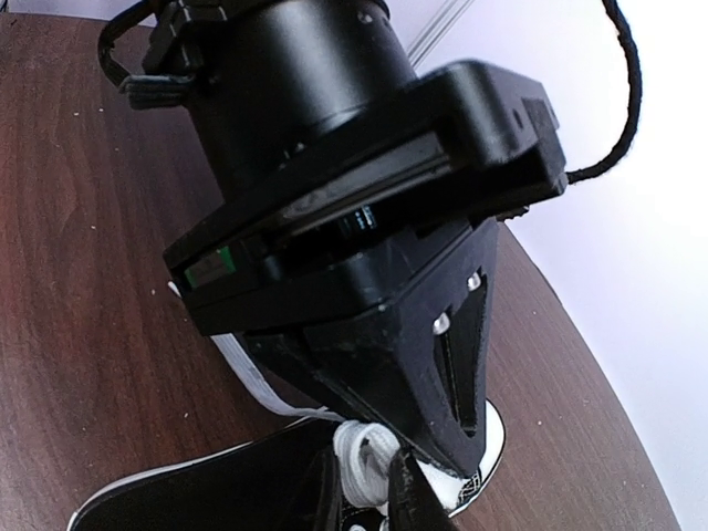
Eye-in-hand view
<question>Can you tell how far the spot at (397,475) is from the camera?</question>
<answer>About 7.6 cm.</answer>
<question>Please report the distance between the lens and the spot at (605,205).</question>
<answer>About 52.1 cm.</answer>
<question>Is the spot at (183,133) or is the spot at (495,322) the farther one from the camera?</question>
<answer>The spot at (495,322).</answer>
